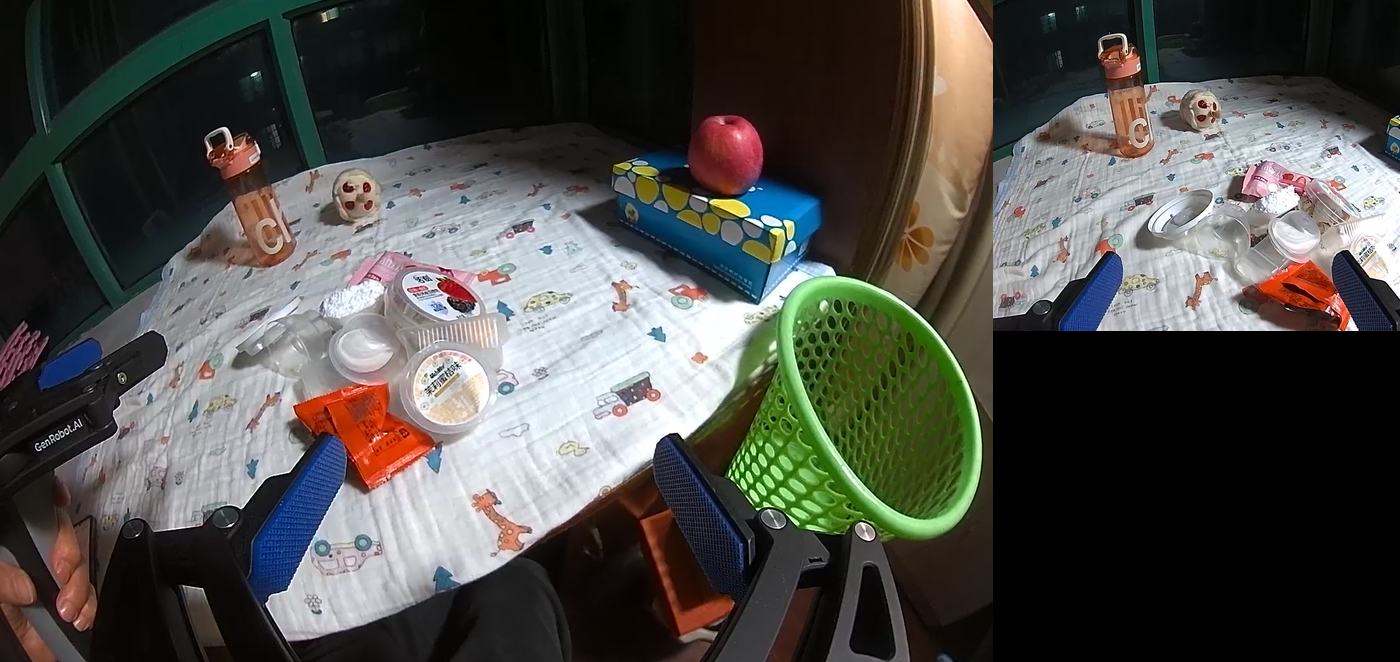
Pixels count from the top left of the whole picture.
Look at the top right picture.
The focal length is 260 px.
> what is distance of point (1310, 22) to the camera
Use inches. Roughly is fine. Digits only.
30
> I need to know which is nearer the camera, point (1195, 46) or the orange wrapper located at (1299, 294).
orange wrapper located at (1299, 294)
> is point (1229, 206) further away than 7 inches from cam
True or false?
true
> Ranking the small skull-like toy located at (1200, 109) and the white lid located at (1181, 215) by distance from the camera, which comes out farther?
small skull-like toy
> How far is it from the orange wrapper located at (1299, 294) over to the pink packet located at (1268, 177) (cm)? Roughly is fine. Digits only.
20
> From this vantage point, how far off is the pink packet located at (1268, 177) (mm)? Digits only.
381
